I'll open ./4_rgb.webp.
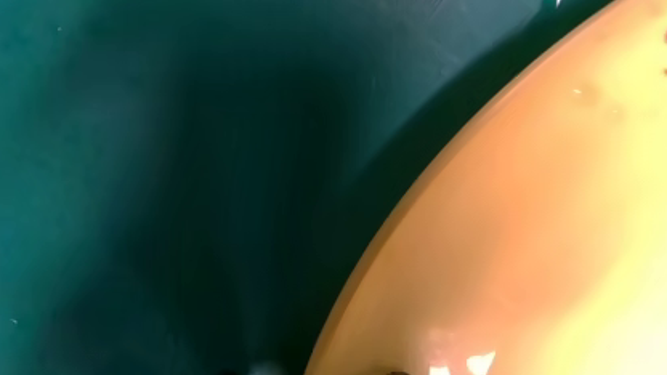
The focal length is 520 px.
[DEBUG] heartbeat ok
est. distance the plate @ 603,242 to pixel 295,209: 54 millimetres.
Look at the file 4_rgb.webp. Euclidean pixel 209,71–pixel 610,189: 69 millimetres.
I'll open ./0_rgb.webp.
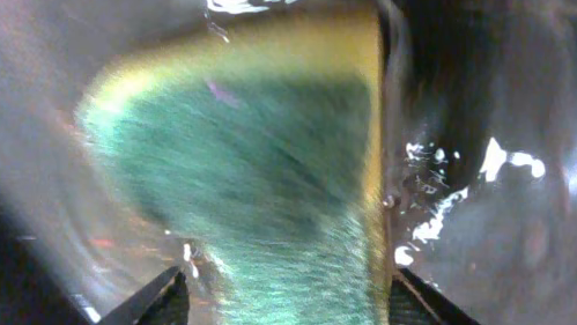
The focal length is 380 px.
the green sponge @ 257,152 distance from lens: 74 millimetres.
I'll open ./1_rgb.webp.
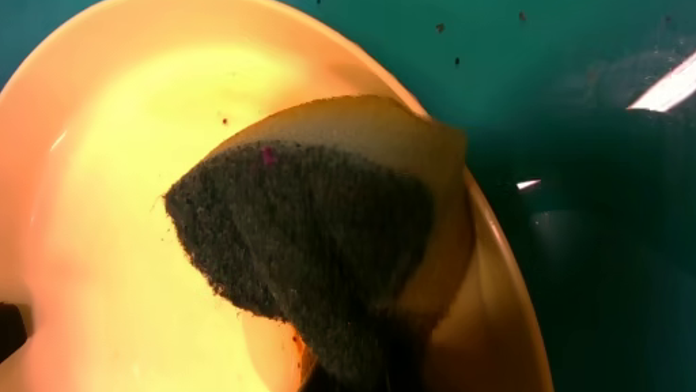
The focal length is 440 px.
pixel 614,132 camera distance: 81 millimetres.
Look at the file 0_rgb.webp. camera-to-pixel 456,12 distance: 72 millimetres.
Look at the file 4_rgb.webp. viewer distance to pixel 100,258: 90 millimetres.
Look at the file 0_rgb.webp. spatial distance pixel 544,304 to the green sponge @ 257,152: 100 millimetres.
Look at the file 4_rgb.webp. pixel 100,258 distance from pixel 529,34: 81 millimetres.
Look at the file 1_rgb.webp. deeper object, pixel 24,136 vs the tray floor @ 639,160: Pixel 24,136.
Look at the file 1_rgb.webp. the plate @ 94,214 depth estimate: 143 millimetres.
